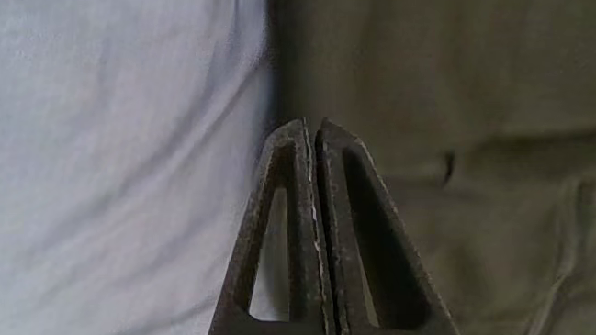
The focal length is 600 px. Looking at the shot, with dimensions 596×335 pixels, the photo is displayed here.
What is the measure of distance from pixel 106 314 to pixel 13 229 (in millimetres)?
79

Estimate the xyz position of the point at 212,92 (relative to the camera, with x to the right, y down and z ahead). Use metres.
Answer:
(-0.047, -0.041, 0.319)

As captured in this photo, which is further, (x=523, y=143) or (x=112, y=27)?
(x=523, y=143)

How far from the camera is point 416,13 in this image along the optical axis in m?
0.360

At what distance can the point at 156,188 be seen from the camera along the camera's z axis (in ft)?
1.076

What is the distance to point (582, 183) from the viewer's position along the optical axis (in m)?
0.452

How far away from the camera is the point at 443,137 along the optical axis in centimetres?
39.3

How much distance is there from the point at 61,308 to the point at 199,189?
0.108 m

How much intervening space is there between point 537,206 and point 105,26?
1.068ft

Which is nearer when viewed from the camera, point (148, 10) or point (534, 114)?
point (148, 10)

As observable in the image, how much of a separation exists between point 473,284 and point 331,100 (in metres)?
0.192

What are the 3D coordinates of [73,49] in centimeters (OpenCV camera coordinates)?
(-11.2, -5.9, 28.7)

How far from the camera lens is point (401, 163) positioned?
0.385m

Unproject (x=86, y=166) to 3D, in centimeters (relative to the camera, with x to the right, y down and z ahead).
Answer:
(-11.3, 0.0, 30.9)

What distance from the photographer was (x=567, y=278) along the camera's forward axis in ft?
1.563

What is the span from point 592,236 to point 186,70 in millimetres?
341

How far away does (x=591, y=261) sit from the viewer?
1.573 ft

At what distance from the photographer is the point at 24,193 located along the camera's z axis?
0.304 m

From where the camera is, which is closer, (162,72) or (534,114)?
(162,72)

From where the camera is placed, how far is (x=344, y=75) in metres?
0.348

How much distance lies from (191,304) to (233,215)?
6.6 cm
